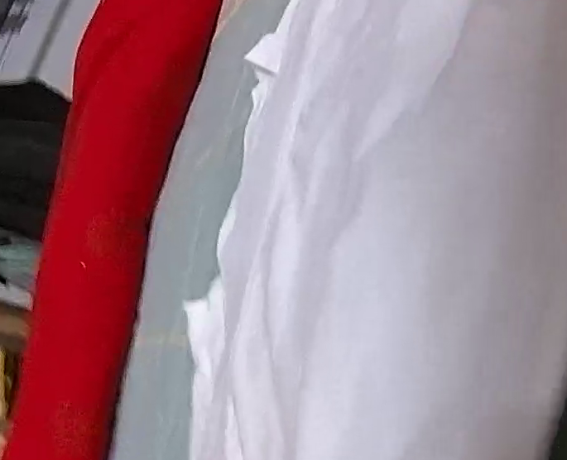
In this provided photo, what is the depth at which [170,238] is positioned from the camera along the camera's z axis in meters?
0.509

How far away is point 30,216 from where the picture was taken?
4.686ft

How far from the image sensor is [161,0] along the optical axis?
0.640m

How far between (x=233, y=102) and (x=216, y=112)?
4.6cm

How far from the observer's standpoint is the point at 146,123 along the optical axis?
61.0cm

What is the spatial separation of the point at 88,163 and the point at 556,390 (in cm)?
57.0

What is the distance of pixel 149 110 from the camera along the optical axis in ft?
2.010

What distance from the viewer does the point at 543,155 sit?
124 mm

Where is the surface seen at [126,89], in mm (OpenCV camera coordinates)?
(-164, -152, 626)

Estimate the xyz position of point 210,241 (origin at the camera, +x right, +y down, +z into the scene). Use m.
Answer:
(-0.046, 0.007, 0.393)

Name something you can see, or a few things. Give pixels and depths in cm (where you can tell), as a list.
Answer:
- white garment (429, 256)
- red fabric roll (106, 256): 56.4 cm

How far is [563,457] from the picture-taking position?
0.106m

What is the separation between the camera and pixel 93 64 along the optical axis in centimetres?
67.9
